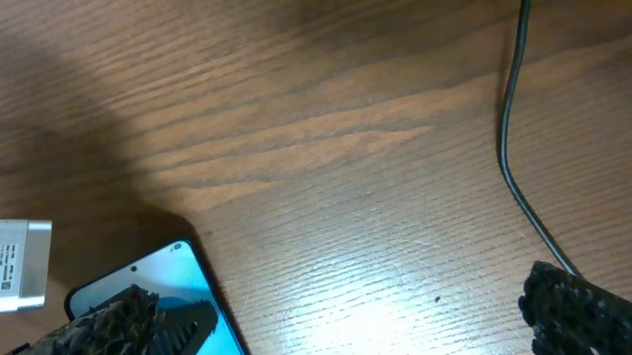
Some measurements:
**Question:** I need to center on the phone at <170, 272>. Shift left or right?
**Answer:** left

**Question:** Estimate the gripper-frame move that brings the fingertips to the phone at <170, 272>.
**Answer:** 97 mm to the left, then 82 mm down, then 113 mm forward

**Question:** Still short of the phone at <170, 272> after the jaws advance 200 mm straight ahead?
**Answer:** no

